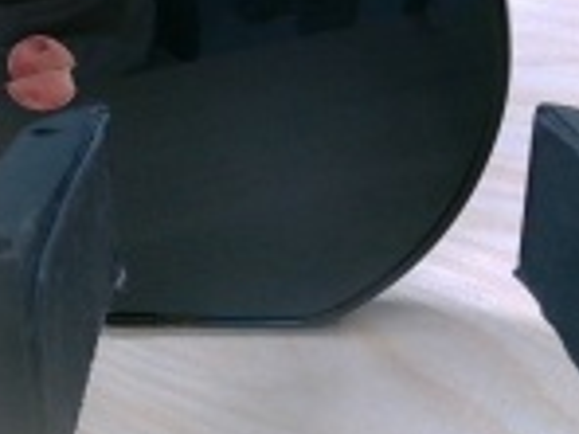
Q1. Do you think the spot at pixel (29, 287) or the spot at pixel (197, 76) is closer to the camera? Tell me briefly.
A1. Pretty sure it's the spot at pixel (29, 287).

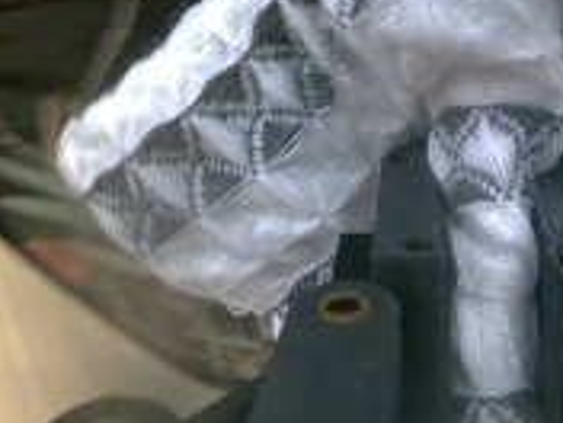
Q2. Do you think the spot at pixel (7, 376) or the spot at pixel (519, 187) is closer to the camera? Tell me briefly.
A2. Pretty sure it's the spot at pixel (519, 187).

